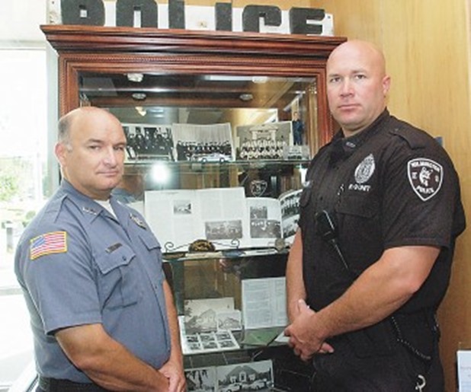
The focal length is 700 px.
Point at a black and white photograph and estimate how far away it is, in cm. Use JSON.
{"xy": [203, 142], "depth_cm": 256.0}
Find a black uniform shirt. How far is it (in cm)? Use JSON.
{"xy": [379, 208], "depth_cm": 190.1}
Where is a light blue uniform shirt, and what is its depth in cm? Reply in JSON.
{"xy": [91, 279], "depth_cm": 184.7}
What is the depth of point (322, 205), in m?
2.071
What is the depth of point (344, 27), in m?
2.592
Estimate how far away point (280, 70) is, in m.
2.359
